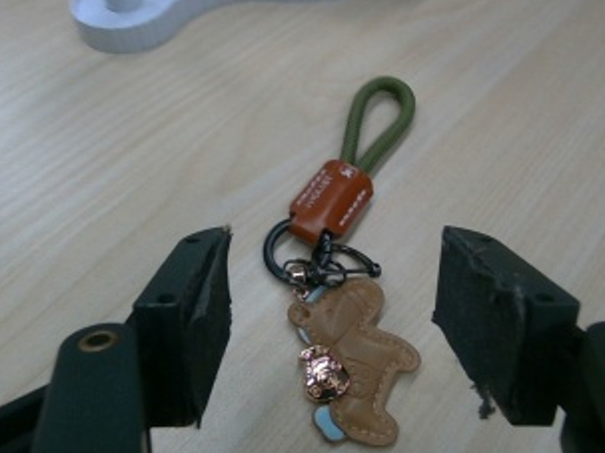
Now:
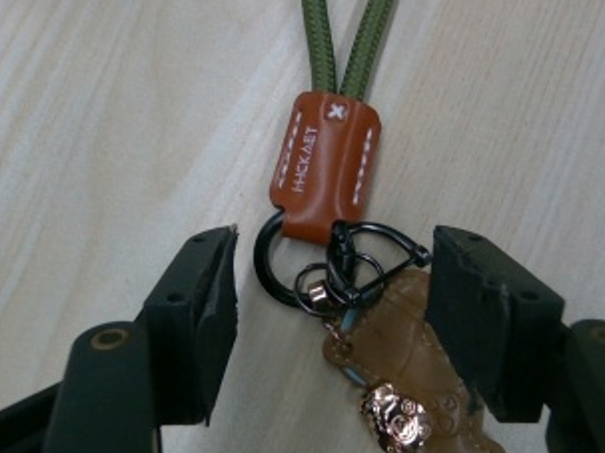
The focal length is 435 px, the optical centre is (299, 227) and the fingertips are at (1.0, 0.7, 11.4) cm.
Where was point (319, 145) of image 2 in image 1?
[330, 187]
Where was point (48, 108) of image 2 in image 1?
[174, 130]
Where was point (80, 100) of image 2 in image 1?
[196, 131]
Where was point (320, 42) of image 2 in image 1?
[351, 140]
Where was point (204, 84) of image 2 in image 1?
[274, 144]
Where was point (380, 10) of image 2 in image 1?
[390, 136]
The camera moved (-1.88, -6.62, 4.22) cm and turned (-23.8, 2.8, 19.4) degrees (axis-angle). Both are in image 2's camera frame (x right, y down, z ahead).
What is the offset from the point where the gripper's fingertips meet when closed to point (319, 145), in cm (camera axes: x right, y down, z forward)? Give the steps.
Match in image 1: (330, 187)
Lens distortion: small
With the camera's turn undone = (330, 187) rotated by (23.8, -2.8, -19.4) degrees = (261, -16)
Parallax in y = -16 - 145 = -161 px
Pixels from centre = -16 - 227 = -243 px
Depth = (focal length × move down - pixels from centre × move ahead) / parallax = (435 × (-6.62) - (-243) × 4.22) / (-161) = (-2879.7 - (-1025.46)) / (-161) = -1854.24 / (-161) = 11.5 cm
Right of the camera = (x - centre x) × depth / focal length = (319 - 299) × 11.5 / 435 = 0.5 cm
Down from the camera = (y - centre y) × depth / focal length = (145 - 227) × 11.5 / 435 = -2.2 cm
From the fingertips = (right, down, depth) - fingertips = (0.5, -2.2, 11.5) - (1.0, 0.7, 11.4) = (-0.5, -2.9, 0.1) cm
Between the fingers? no
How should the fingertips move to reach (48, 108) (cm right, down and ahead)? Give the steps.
Match in image 1: (174, 130)
Lens distortion: small
With the camera's turn undone = (174, 130) rotated by (23.8, -2.8, -19.4) degrees = (60, -26)
Parallax in y = -26 - 108 = -134 px
Pixels from centre = -26 - 227 = -253 px
Depth = (focal length × move down - pixels from centre × move ahead) / parallax = (435 × (-6.62) - (-253) × 4.22) / (-134) = (-2879.7 - (-1067.66)) / (-134) = -1812.04 / (-134) = 13.5 cm
Right of the camera = (x - centre x) × depth / focal length = (48 - 299) × 13.5 / 435 = -7.8 cm
Down from the camera = (y - centre y) × depth / focal length = (108 - 227) × 13.5 / 435 = -3.7 cm
From the fingertips = (right, down, depth) - fingertips = (-7.8, -3.7, 13.5) - (1.0, 0.7, 11.4) = (-8.8, -4.4, 2.1) cm
Between the fingers? no
